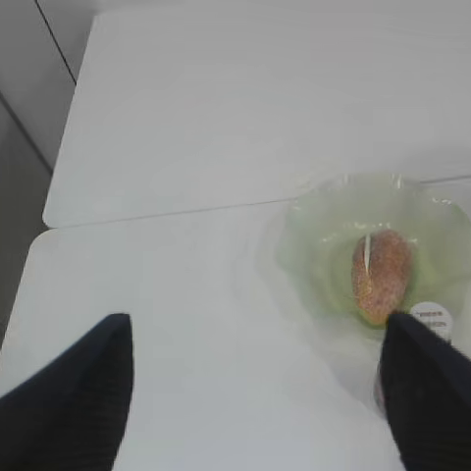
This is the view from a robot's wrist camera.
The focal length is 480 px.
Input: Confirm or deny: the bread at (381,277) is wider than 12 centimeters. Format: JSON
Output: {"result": false}
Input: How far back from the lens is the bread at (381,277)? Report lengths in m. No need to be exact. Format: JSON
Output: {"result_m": 0.50}
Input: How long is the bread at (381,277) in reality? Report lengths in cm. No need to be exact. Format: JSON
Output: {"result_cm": 11}
